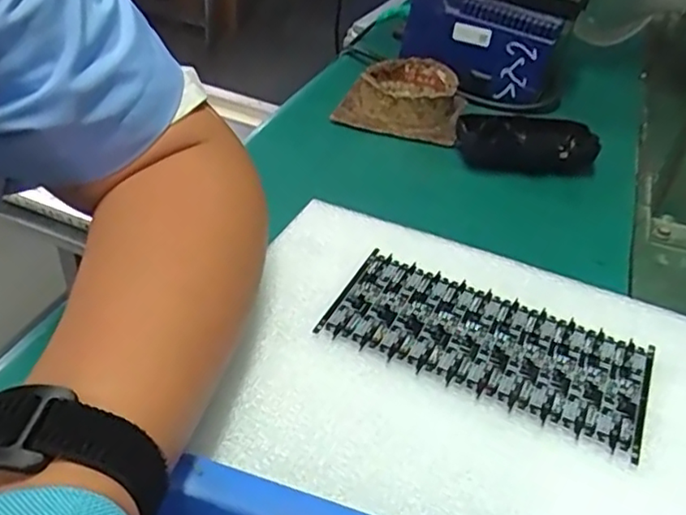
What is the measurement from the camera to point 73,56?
0.273 m

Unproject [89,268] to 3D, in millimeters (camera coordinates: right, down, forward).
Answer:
(-130, 6, 321)

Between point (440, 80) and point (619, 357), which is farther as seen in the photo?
point (440, 80)

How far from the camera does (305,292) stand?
36.8cm

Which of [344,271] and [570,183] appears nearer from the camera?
[344,271]

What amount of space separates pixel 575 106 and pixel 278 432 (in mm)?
591

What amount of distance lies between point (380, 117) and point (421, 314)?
241mm

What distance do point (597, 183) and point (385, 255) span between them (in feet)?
0.701

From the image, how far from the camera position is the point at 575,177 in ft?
1.685

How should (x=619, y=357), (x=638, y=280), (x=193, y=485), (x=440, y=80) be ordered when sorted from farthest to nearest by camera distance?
(x=440, y=80) → (x=638, y=280) → (x=619, y=357) → (x=193, y=485)

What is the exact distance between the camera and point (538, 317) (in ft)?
1.183

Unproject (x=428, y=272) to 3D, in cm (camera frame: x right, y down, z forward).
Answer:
(5.1, 0.9, 38.3)

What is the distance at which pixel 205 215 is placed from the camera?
0.324 meters

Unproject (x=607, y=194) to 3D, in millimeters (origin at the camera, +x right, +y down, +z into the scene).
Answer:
(205, -49, 497)

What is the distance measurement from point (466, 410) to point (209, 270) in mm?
145

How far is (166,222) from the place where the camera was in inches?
12.72

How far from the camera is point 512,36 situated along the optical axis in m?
0.574

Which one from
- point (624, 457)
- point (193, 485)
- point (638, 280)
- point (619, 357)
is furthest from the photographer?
point (638, 280)

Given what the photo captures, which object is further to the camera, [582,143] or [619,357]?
[582,143]

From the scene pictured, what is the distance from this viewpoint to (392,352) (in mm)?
332

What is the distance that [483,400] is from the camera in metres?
0.315

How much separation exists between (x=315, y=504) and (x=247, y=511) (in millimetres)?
26

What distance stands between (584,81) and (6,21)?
599 millimetres
